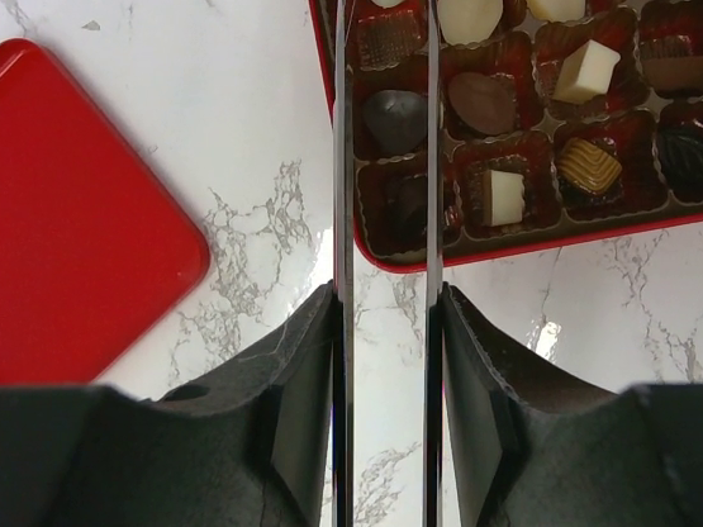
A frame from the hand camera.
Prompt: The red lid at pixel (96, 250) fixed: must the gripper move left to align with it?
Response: Yes.

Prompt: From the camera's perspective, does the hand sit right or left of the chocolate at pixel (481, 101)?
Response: Left.

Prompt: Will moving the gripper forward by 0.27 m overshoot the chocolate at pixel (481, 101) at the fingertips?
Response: Yes.

